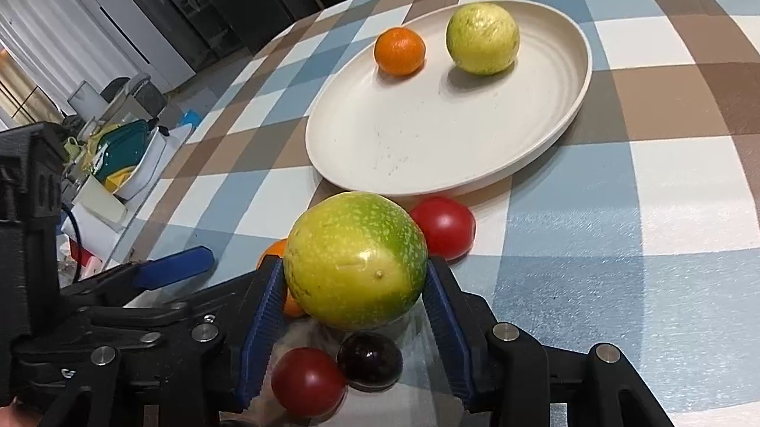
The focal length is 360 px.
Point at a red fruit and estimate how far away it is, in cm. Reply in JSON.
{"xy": [448, 224], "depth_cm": 15.0}
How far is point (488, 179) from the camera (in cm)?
15.8
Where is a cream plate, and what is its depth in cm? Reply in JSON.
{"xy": [435, 130], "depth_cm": 22.5}
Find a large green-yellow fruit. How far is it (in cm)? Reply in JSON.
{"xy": [354, 258], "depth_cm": 10.3}
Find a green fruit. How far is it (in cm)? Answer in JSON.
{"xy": [483, 38], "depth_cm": 20.2}
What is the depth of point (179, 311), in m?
0.156
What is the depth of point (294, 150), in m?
0.305
